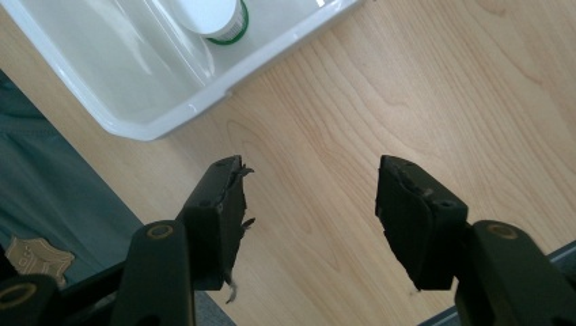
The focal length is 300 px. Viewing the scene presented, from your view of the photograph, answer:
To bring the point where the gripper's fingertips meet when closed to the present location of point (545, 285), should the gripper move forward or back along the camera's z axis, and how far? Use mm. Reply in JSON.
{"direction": "back", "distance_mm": 59}

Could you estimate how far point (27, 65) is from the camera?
0.803 feet

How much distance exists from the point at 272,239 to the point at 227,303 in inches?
3.40

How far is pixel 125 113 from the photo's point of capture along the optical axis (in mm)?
135

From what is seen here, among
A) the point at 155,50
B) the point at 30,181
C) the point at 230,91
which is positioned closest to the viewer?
the point at 230,91

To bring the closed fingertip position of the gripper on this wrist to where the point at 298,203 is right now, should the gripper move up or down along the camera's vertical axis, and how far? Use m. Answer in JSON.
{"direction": "down", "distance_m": 0.028}

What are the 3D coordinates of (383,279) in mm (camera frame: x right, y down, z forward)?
(95, 113, 288)

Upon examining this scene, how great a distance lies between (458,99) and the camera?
0.794 ft

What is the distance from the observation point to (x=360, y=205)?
26.9 cm

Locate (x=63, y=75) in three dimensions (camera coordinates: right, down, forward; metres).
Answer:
(-0.089, -0.035, 0.117)

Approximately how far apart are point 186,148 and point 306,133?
0.347 ft

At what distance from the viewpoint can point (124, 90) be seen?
156mm

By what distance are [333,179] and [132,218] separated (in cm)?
25.3

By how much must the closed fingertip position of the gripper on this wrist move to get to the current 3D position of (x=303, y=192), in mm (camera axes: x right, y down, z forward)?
(6, 17, 155)

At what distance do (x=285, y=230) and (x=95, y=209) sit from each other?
24.2 centimetres

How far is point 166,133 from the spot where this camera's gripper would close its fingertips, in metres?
0.065

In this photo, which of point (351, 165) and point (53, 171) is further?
point (53, 171)

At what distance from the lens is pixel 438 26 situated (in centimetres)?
22.8

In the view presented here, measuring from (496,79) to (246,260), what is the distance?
0.270 metres

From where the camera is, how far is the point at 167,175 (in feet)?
0.876

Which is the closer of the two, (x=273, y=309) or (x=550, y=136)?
(x=550, y=136)

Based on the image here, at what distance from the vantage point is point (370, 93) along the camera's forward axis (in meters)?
0.243

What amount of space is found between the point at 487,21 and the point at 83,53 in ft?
0.890

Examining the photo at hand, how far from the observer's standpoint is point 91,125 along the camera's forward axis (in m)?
0.257

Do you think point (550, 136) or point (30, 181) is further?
point (30, 181)

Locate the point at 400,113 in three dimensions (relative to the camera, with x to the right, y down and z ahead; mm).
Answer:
(95, -42, 246)

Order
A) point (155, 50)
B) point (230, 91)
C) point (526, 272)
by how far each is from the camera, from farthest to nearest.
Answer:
1. point (155, 50)
2. point (230, 91)
3. point (526, 272)
